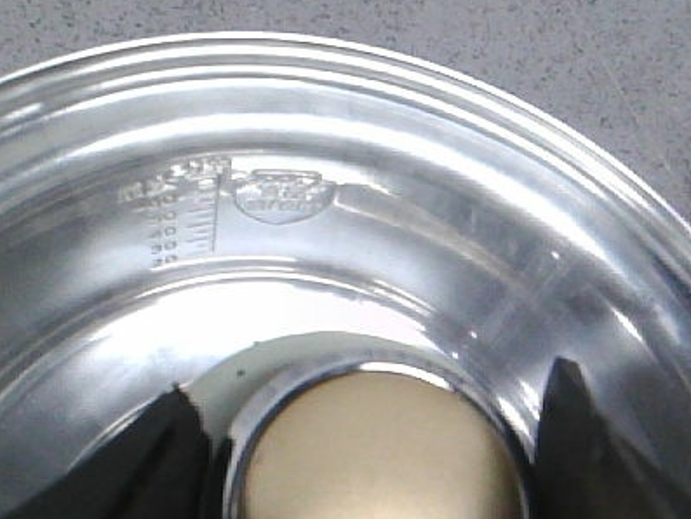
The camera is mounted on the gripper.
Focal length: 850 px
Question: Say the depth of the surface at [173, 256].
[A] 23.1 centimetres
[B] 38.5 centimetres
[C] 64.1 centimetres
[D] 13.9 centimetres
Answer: [A] 23.1 centimetres

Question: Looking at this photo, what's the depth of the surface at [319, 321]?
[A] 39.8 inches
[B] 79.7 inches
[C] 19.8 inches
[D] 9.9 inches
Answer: [D] 9.9 inches

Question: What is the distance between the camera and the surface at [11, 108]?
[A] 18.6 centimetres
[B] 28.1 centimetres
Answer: [A] 18.6 centimetres

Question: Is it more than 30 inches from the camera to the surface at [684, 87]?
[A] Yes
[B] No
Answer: [B] No

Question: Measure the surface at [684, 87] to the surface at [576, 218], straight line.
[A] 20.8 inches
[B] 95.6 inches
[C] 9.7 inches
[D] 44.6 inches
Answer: [C] 9.7 inches

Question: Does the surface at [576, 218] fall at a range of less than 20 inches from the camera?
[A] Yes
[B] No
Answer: [A] Yes

